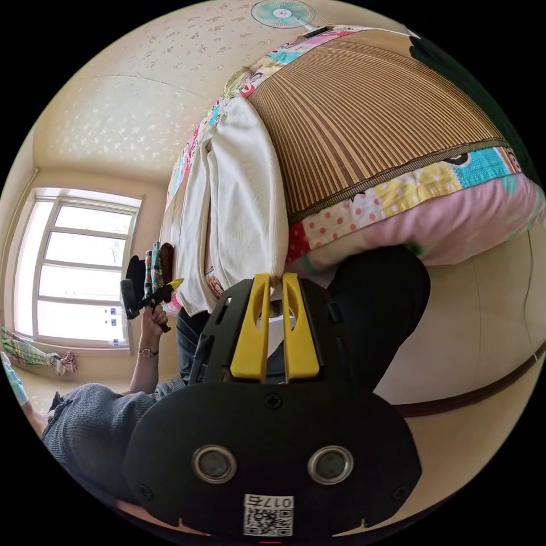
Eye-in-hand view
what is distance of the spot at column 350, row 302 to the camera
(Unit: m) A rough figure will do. The spot at column 350, row 302 sits about 0.19 m away.
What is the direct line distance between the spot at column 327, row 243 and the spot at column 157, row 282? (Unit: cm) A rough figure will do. 81 cm or so.
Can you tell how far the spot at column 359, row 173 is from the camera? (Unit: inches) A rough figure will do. The depth is 7 in.
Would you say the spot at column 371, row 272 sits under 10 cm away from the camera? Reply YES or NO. NO
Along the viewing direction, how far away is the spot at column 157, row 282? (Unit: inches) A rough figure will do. About 27 in.
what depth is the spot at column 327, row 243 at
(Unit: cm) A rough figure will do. Maybe 21 cm.
